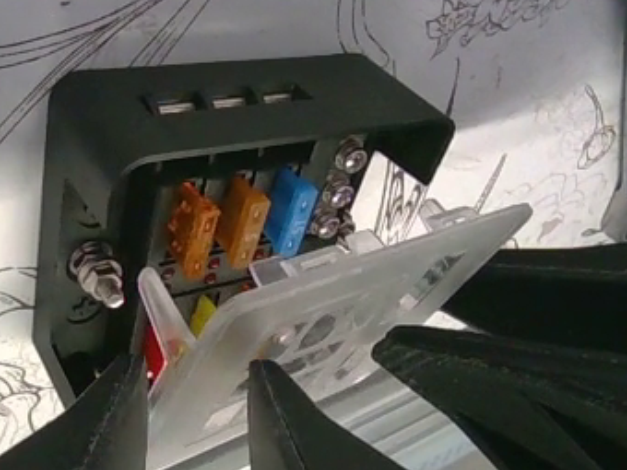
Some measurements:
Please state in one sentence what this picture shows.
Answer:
The picture shows black gripper fingers at a black fuse box whose translucent cover is tilted open, exposing coloured blade fuses inside.
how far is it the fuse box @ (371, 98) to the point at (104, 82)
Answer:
60 mm.
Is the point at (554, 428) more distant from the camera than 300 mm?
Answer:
No.
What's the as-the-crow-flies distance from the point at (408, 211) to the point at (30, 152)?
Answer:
143 mm.
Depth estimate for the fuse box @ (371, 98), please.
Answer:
168 mm.
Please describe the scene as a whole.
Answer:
A black fuse box rests on a pale surface covered with dark line drawings, and its translucent cover is tilted away from the opening. Orange, blue, yellow and red parts are visible inside, along with metal fasteners. Dark gripper fingers extend into view from the bottom and the right.
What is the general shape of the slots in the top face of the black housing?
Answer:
Small and rectangular.
